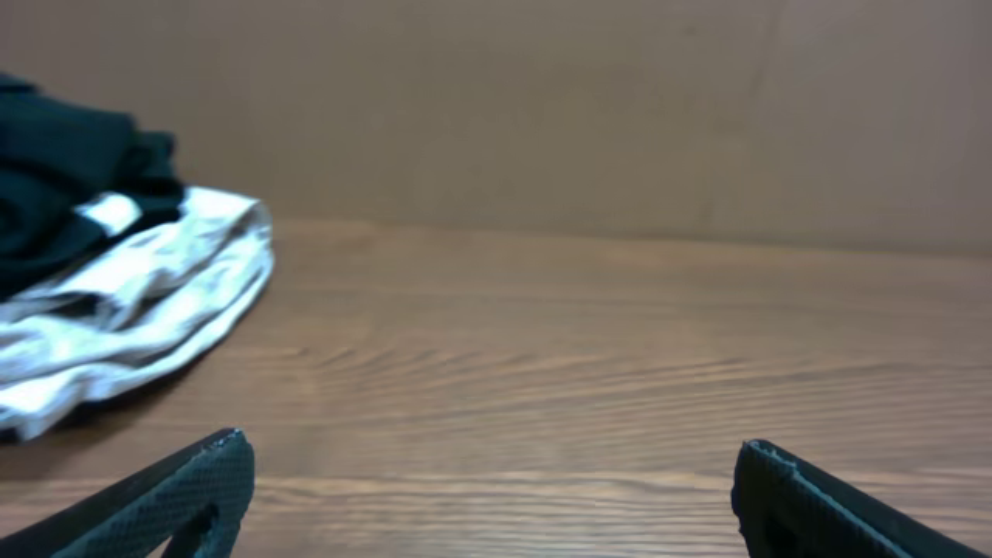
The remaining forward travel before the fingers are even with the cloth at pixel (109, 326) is 183 millimeters.
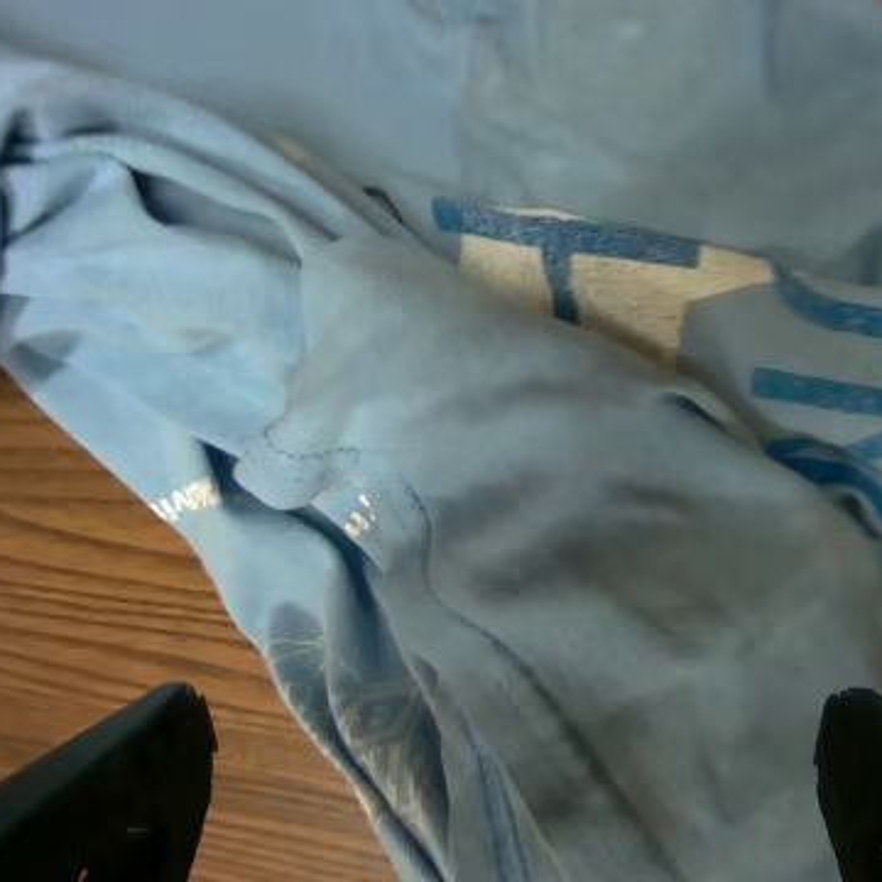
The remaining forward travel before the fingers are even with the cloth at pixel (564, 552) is 46 millimeters.
